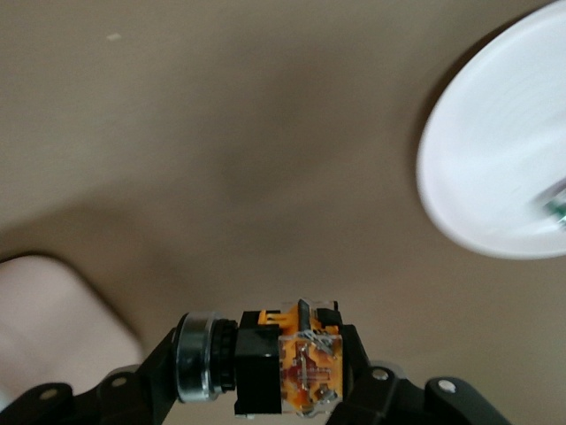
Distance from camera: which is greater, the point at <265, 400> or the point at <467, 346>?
Of the point at <265, 400> and the point at <467, 346>, the one farther from the camera is the point at <467, 346>.
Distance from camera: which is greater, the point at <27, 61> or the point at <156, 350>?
Of the point at <27, 61> and the point at <156, 350>, the one farther from the camera is the point at <27, 61>.
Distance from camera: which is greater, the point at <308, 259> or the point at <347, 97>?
Of the point at <308, 259> and the point at <347, 97>, the one farther from the camera is the point at <308, 259>.
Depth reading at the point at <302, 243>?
The distance between the lens and the point at <302, 243> is 31.8 centimeters.
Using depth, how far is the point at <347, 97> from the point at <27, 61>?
A straight line from the point at <347, 97> to the point at <27, 61> would be 24.2 centimeters long.
